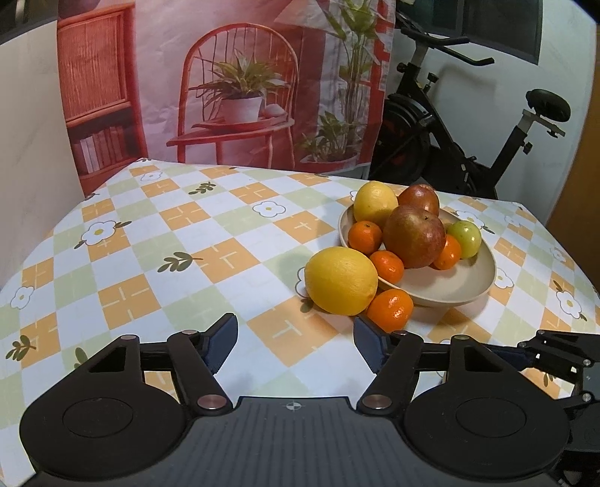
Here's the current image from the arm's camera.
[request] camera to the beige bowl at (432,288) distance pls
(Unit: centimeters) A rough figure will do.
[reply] I'd estimate 27 cm.
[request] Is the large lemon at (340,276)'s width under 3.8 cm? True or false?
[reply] false
